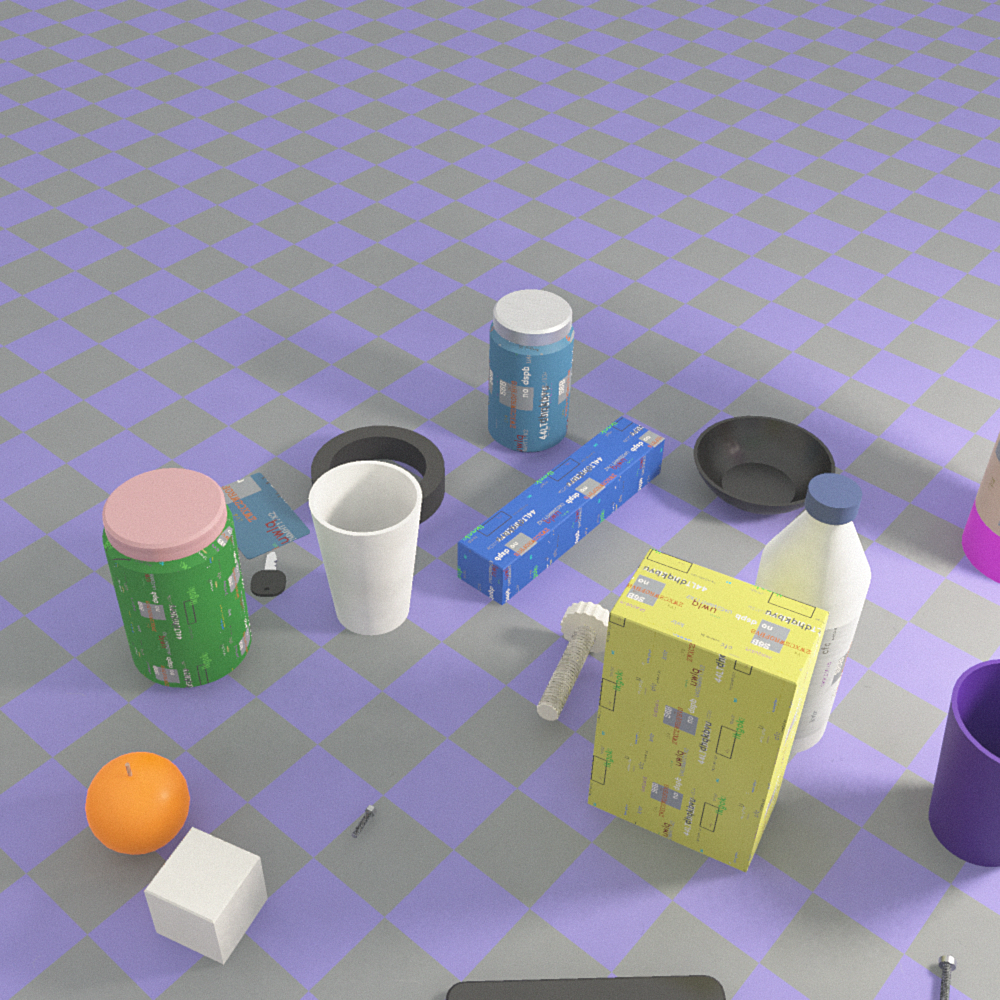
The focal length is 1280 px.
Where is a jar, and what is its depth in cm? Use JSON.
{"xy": [177, 576], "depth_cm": 78.6}
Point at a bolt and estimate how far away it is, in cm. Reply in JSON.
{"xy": [946, 975], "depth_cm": 71.1}
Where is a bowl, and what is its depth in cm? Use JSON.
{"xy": [761, 463], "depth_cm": 104.5}
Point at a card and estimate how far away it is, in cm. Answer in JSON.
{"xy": [261, 516], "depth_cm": 98.9}
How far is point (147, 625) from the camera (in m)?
0.816
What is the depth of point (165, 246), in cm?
128.7
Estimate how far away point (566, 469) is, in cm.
98.2
